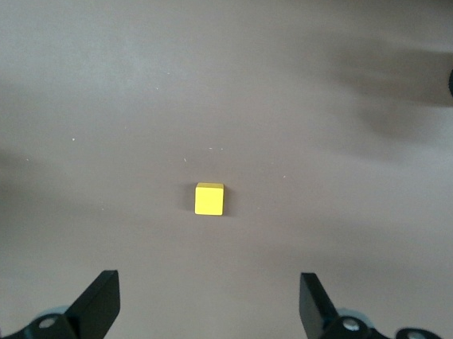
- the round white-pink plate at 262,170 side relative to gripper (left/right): no round white-pink plate in this image
